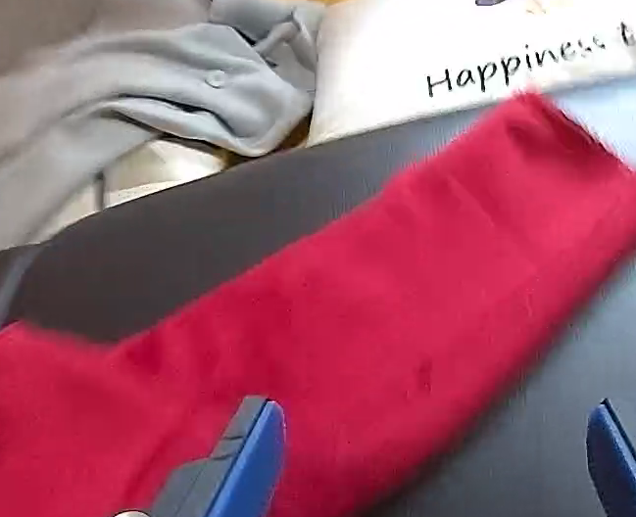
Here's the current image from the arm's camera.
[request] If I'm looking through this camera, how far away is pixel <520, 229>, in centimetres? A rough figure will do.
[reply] Looking through the camera, pixel <520, 229> is about 22 centimetres away.
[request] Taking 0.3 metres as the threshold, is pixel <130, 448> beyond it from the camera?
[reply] no
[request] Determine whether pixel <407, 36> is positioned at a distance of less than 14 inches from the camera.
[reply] no
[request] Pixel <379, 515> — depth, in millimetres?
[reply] The estimated depth of pixel <379, 515> from the camera is 189 millimetres.
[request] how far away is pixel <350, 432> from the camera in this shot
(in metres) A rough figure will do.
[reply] Pixel <350, 432> sits 0.19 metres from the camera.
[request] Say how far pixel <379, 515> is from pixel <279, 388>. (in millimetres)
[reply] The distance from pixel <379, 515> to pixel <279, 388> is 57 millimetres.
